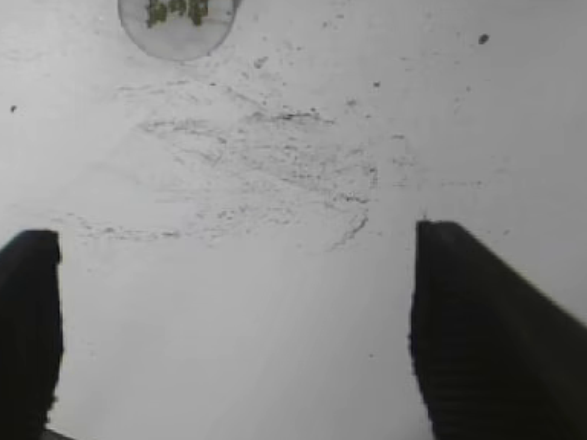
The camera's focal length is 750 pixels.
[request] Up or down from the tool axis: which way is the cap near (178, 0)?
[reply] Up.
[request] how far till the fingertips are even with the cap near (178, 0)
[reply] 7.9 centimeters.
